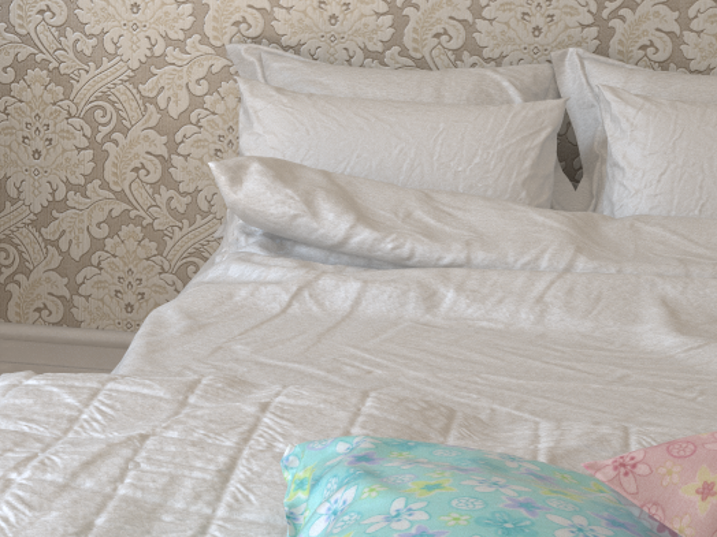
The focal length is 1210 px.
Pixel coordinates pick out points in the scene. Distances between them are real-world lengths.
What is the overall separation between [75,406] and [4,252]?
1335 mm

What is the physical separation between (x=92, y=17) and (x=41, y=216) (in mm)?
400

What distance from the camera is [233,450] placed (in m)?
1.05

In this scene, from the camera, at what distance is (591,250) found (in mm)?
1681

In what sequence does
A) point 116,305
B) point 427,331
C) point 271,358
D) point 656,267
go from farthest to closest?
point 116,305
point 656,267
point 427,331
point 271,358

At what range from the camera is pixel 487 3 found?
6.98 ft

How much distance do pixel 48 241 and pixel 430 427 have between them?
1422 mm

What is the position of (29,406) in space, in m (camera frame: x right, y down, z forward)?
(-0.29, 0.12, 1.13)

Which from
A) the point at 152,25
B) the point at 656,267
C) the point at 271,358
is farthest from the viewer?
the point at 152,25

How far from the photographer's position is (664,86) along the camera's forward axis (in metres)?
1.99

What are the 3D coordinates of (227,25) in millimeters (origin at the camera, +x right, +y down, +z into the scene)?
(-242, -446, 2196)

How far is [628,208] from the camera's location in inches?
73.0

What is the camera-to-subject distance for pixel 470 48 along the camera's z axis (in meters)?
2.16

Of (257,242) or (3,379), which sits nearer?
(3,379)

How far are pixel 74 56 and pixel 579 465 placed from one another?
1.50 meters

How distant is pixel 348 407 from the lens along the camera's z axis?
3.68 feet

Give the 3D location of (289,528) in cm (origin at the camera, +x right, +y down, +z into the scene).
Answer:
(-5, 18, 88)

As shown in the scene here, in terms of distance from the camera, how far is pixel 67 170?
2.32 metres

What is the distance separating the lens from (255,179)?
5.62 feet

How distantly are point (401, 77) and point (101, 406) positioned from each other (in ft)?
3.49

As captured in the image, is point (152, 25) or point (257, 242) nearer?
point (257, 242)

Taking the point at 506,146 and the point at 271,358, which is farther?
the point at 506,146

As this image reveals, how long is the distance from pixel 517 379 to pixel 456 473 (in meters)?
0.57
